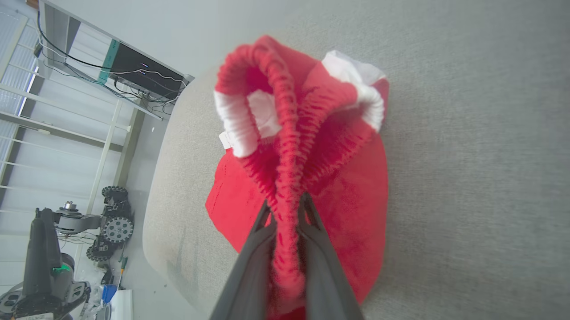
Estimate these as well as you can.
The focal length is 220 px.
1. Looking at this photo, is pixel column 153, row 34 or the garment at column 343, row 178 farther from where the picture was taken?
pixel column 153, row 34
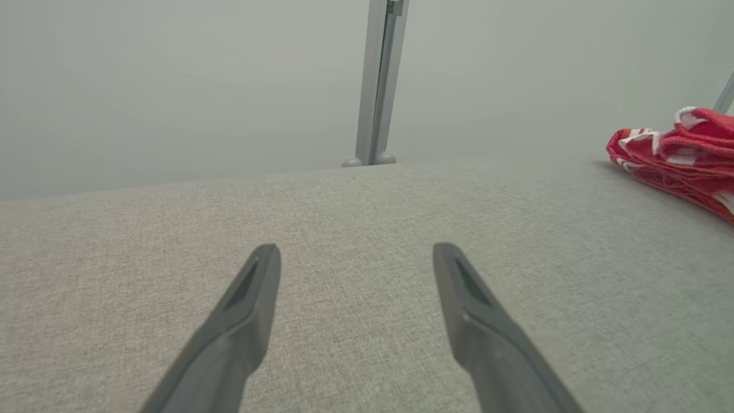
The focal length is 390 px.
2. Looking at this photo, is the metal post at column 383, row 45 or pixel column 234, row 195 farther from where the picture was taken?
metal post at column 383, row 45
